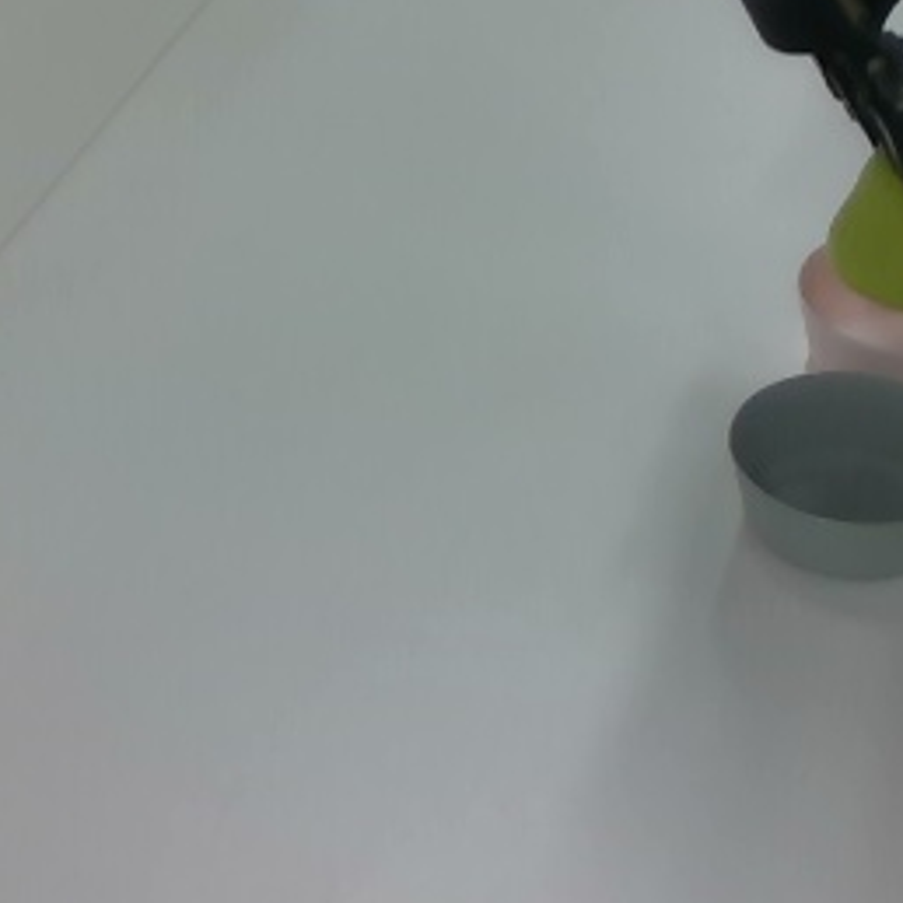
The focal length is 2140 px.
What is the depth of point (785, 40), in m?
1.003
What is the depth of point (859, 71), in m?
1.000
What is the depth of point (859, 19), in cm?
98.5
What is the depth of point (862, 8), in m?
0.983
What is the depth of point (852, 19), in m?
0.984
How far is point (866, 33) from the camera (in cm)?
98.9
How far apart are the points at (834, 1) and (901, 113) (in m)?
0.060
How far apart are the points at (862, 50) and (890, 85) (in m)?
0.021
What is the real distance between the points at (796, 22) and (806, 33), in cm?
0.7
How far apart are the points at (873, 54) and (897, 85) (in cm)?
1.9
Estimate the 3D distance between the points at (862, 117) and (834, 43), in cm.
5.2
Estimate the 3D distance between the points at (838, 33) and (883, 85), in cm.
3.4
